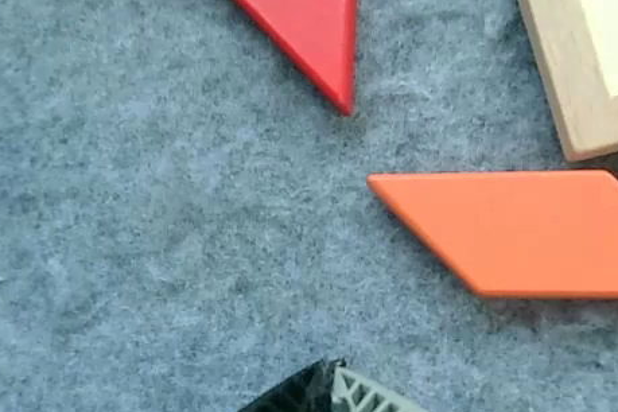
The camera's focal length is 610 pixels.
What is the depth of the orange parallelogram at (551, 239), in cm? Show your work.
True span ≈ 2.5 cm
Endpoints: (551, 298), (552, 171)
Span in pixels = sqrt((552 - 551)^2 + (298 - 171)^2) = 127 px
Depth = focal length * true span / span in pixels = 610 * 2.5 / 127 = 12.0 cm
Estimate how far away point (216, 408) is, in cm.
13.9
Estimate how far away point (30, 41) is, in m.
0.151
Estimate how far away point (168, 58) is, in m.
0.145
